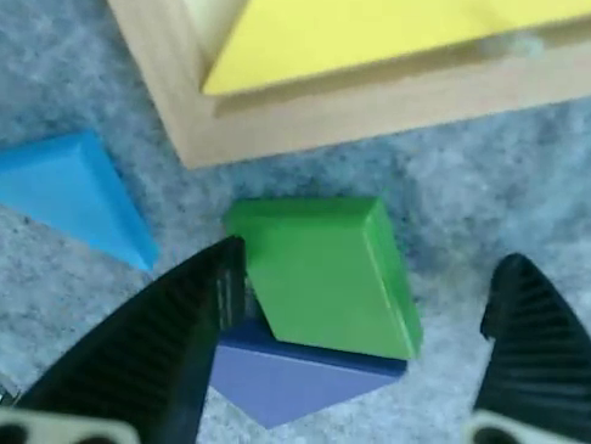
**is the green square at 326,268 thinner than 2 inches across**
yes

**How far does the camera sit from the green square at 326,268, in inches? Reply in plain English.**
The distance between the lens and the green square at 326,268 is 4.4 inches.

